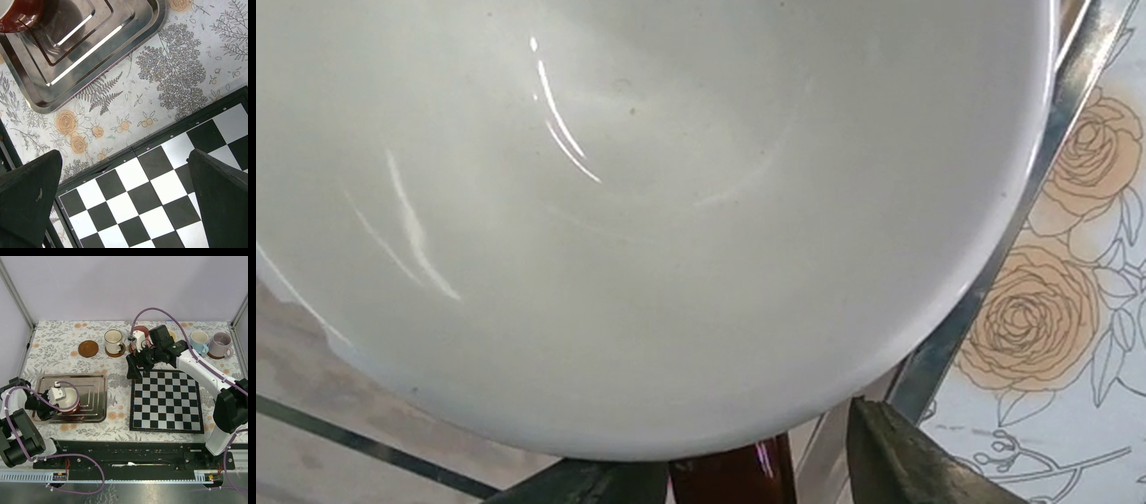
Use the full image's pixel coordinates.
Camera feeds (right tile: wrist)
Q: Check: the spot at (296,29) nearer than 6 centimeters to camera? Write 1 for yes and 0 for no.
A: 0
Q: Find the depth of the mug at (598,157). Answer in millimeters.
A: Approx. 138 millimeters.
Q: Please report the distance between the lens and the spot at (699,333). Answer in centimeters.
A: Approx. 11.5 centimeters.
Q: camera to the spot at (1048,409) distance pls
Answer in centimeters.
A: Approx. 18.3 centimeters.
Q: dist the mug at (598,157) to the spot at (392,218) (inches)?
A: Approx. 1.5 inches.
